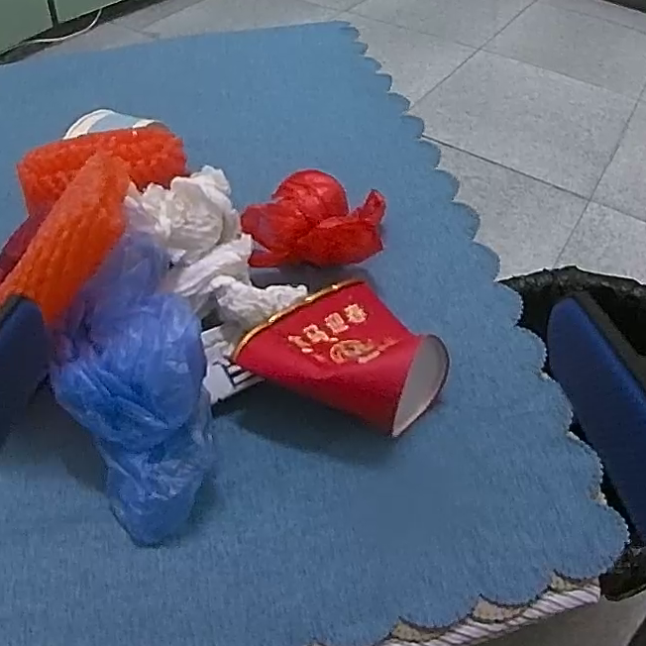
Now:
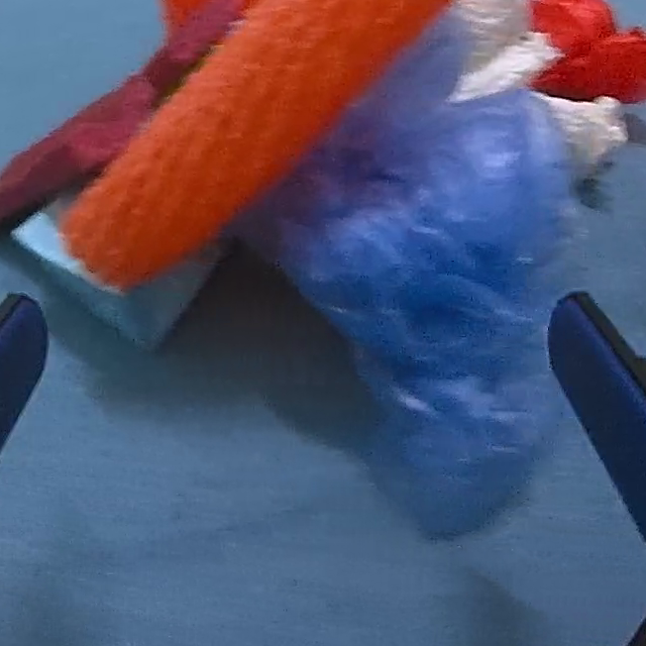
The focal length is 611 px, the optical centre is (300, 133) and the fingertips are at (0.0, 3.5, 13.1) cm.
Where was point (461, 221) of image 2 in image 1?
[124, 370]
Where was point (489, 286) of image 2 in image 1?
[141, 405]
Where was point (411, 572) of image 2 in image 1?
[125, 564]
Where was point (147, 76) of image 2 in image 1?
out of view
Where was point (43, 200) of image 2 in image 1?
out of view
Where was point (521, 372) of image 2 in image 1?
[174, 453]
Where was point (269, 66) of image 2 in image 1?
[29, 283]
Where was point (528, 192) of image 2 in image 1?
[158, 357]
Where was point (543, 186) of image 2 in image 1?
[168, 354]
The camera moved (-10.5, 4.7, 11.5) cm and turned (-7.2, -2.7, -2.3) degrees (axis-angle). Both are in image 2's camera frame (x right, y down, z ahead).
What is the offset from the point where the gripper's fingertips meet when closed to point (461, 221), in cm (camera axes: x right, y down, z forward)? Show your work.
Match in image 1: (124, 370)
Lens distortion: too large to triangulate
Depth ~ 13.7 cm
Right of the camera = (x - centre x) * depth / focal length = (461 - 300) * 13.7 / 611 = 3.6 cm
Down from the camera = (y - centre y) * depth / focal length = (221 - 133) * 13.7 / 611 = 2.0 cm
From the fingertips = (right, down, depth) - fingertips = (3.6, 2.0, 13.7) - (0.0, 3.5, 13.1) = (3.6, -1.5, 0.6) cm
Between the fingers? maybe
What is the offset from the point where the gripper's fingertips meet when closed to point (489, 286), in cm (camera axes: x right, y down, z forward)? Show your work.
Match in image 1: (141, 405)
Lens distortion: too large to triangulate
Depth ~ 13.8 cm
Right of the camera ~ 4.5 cm
Down from the camera ~ 3.7 cm
From the fingertips = (right, down, depth) - fingertips = (4.5, 3.7, 13.8) - (0.0, 3.5, 13.1) = (4.5, 0.2, 0.7) cm
Between the fingers? maybe
